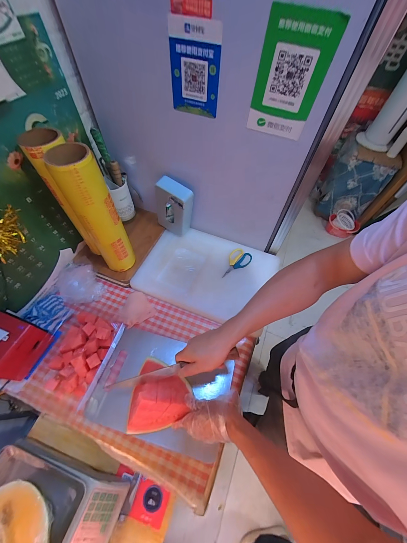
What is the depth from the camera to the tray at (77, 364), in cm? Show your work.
Edge pixels: (105, 317), (55, 396)
True size across the line of sight: about 25.0 cm
Apparent size = sqrt((105 - 55)^2 + (396 - 317)^2) = 93 px
Focal length: about 210 px
Distance from the camera = focal length * true size / apparent size = 210 * 25.0 / 93 = 56.5 cm
